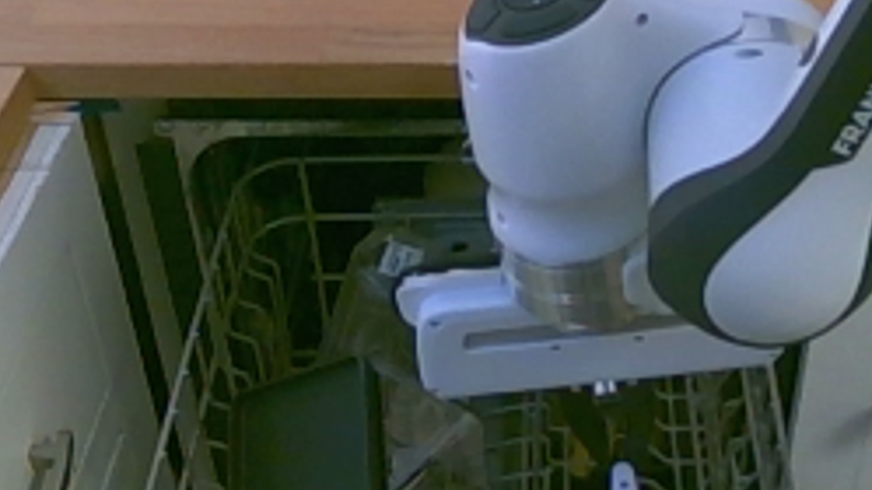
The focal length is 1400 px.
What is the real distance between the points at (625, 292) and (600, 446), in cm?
16.4
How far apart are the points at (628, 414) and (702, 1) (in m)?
0.273
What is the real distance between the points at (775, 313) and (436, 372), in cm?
25.3
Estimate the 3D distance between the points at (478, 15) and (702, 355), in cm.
24.1
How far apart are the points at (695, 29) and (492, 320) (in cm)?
20.4
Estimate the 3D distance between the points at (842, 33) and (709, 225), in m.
0.093
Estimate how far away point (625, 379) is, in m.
0.776
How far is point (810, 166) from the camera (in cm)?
53.3
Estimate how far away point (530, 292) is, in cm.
69.1
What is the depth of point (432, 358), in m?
0.754
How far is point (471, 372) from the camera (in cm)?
76.2
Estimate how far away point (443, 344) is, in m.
0.746
